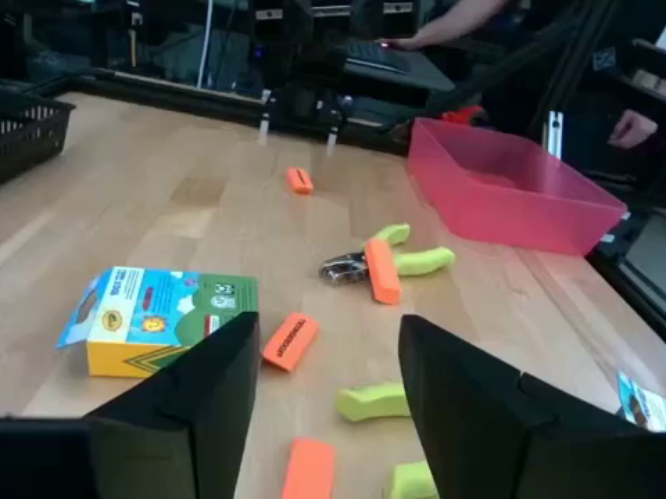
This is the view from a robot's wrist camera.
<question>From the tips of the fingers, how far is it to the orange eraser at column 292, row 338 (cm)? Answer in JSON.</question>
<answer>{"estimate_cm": 19.4}</answer>
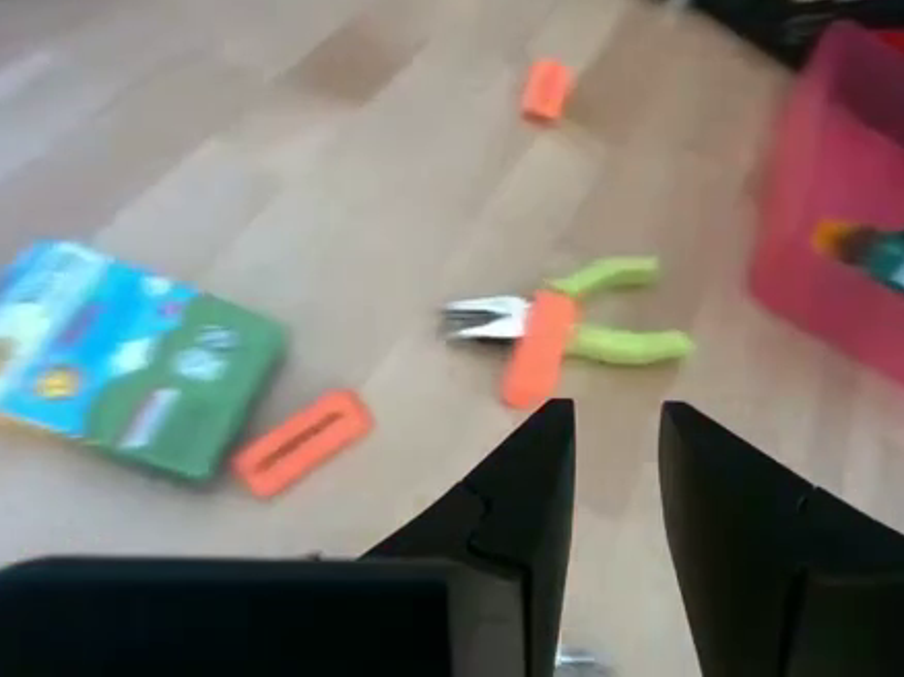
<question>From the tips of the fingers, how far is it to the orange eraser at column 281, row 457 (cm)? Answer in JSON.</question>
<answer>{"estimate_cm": 21.8}</answer>
